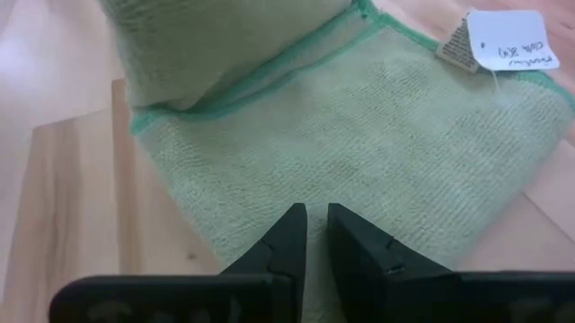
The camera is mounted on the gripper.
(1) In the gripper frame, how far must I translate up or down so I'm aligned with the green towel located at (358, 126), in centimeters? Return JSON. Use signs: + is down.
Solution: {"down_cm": -2.2}
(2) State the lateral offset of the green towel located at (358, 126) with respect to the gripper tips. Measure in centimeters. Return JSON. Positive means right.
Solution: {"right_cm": 2.3}
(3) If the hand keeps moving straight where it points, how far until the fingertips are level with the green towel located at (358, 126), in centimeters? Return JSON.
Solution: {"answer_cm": 4.5}
